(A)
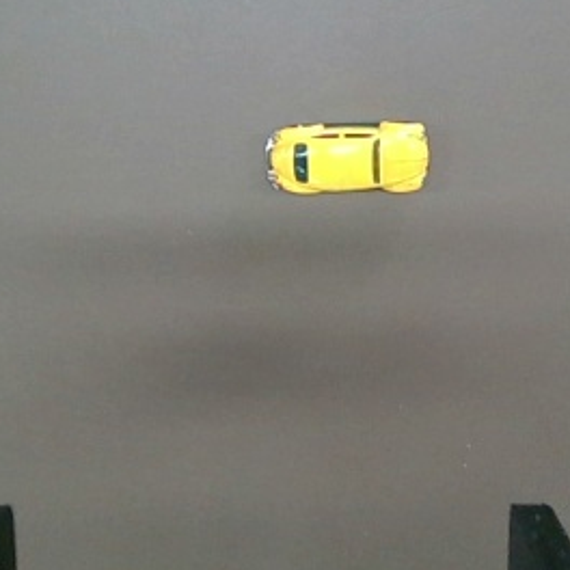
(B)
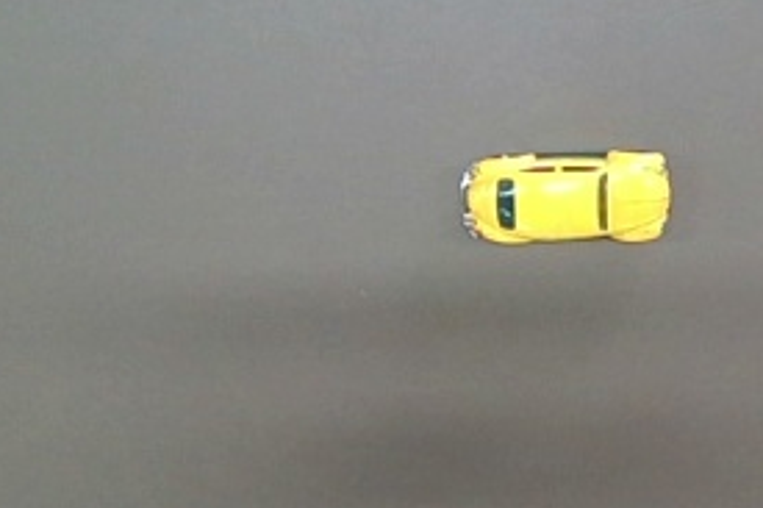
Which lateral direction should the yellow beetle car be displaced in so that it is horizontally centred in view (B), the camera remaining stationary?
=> left
